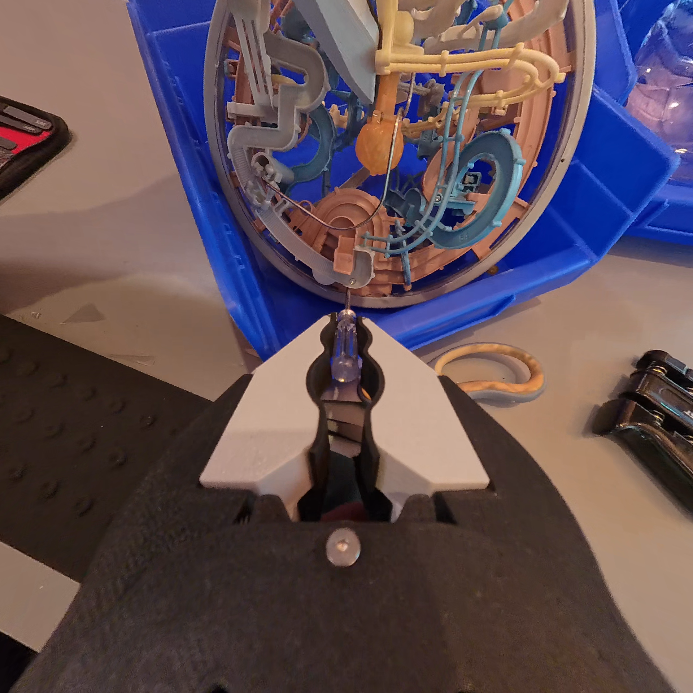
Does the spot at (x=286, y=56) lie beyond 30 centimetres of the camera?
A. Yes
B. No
B
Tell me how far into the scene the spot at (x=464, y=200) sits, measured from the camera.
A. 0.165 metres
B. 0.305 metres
A
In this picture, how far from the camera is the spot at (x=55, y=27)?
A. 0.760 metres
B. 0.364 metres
B
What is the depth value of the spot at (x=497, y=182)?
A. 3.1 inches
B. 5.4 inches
B
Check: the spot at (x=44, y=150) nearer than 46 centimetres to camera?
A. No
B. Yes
B
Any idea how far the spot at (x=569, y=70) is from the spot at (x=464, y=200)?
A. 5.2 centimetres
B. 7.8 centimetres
B
